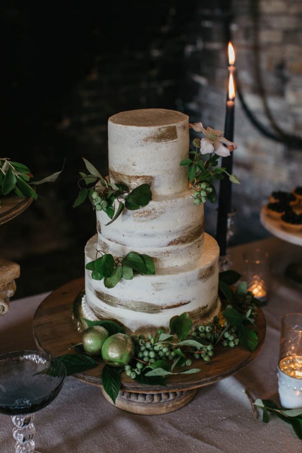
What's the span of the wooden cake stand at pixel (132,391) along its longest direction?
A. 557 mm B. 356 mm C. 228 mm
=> B
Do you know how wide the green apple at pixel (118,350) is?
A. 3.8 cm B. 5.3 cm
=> B
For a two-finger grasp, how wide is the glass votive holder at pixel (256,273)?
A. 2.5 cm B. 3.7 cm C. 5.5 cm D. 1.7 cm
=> C
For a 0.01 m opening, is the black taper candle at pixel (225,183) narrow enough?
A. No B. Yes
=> A
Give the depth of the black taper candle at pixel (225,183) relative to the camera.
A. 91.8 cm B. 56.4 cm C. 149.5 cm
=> C
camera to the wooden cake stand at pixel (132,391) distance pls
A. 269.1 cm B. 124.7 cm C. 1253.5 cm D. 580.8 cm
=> B
